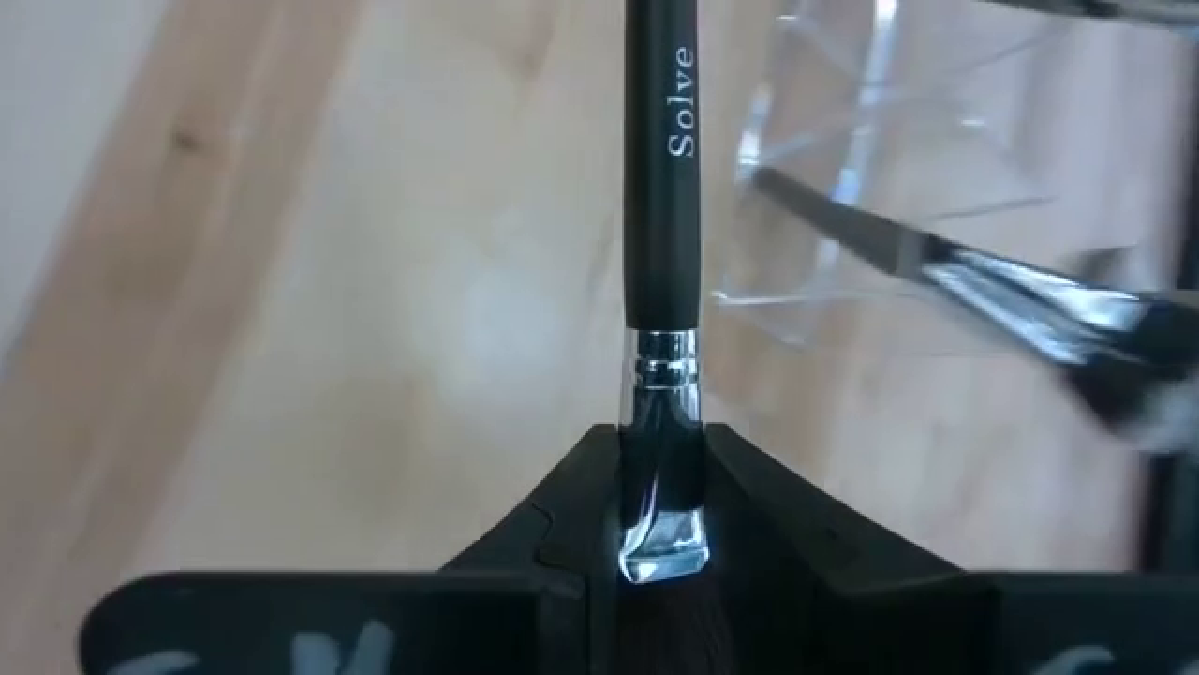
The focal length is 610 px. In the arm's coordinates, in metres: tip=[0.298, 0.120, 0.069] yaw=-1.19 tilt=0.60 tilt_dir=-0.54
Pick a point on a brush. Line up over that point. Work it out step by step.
Brush: pixel (660, 244)
Spot straight below the gripper: (498, 398)
Error right in the picture ≈ -0.007 m (measured parallel to the ground, though from here the point appears right of the landing spot)
Error up in the picture ≈ 0.034 m
Picture right, in the arm's axes = (cos(yaw), sin(yaw)) = (cos(-1.19), sin(-1.19)) = (0.372, -0.928)
Picture up, in the arm's axes = (-sin(yaw), cos(yaw)) = (0.928, 0.372)
Move = error right × picture right + error up × picture up = -0.007 × (0.372, -0.928) + 0.034 × (0.928, 0.372) = (0.029, 0.019) m
Goal = tip + move = (0.298, 0.120) + (0.029, 0.019) = (0.327, 0.139) m
Distance to move = √(0.029² + 0.019²) = 0.035 m
Lined up to begin with (within 0.02 m)? 0.035 ≥ 0.02, so no
